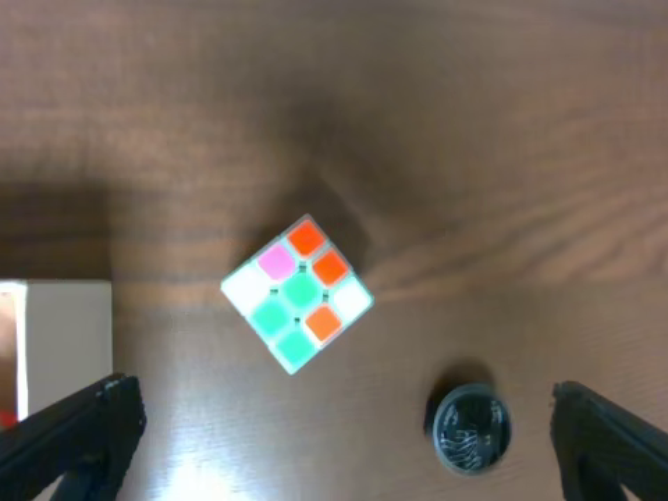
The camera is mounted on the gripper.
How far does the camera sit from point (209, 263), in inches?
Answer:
Depth: 10.8 in.
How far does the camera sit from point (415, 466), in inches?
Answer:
Depth: 11.3 in.
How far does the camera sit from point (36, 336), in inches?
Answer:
Depth: 6.8 in.
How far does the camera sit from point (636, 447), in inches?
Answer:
Depth: 2.7 in.
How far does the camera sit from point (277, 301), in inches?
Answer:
Depth: 8.8 in.
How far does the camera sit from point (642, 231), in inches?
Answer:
Depth: 13.1 in.
